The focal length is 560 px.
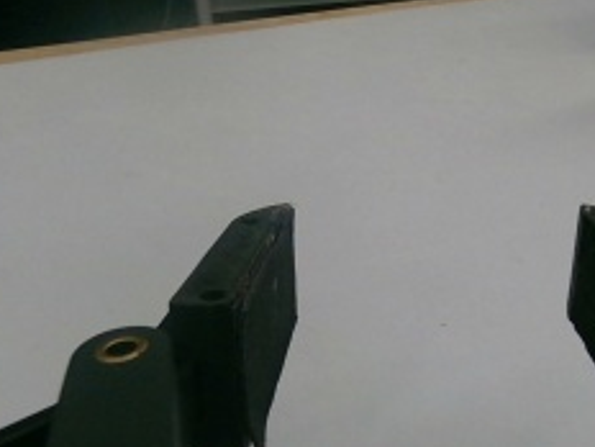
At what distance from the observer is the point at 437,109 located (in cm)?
36.4

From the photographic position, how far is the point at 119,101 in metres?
0.385

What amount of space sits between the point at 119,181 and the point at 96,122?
0.228 ft

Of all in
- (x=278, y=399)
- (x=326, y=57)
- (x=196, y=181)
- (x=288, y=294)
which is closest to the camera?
(x=288, y=294)

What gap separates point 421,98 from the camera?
1.239 ft

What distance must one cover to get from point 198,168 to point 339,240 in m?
0.099

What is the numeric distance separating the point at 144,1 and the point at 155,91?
4.870ft

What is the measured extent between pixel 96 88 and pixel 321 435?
30.0 cm

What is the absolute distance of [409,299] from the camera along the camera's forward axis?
9.31 inches

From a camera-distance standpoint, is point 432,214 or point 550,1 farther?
point 550,1

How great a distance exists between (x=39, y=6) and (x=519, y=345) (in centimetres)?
180.6

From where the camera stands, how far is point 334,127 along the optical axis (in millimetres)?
350

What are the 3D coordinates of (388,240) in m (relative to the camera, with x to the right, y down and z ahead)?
(0.044, 0.008, 0.266)

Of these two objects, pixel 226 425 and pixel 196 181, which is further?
pixel 196 181

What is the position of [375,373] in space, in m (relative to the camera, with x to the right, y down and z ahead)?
(0.030, 0.057, 0.209)

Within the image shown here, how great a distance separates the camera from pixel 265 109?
370 mm

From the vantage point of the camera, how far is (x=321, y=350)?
21.9 centimetres

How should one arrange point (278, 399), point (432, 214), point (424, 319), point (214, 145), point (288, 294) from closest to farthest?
1. point (288, 294)
2. point (278, 399)
3. point (424, 319)
4. point (432, 214)
5. point (214, 145)

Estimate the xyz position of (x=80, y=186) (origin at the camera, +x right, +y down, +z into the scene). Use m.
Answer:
(-0.112, -0.020, 0.312)

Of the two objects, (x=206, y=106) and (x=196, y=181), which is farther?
(x=206, y=106)

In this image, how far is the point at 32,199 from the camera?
0.304 metres

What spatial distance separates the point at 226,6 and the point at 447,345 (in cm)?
171.3

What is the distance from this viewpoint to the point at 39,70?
1.390 ft
